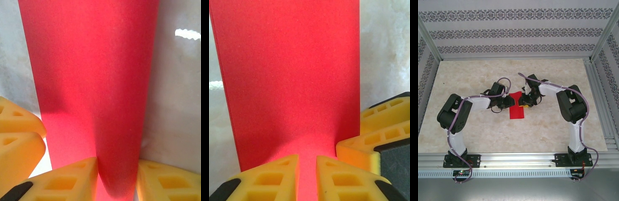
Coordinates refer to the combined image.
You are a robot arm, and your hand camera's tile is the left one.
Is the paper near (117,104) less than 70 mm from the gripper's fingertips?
yes
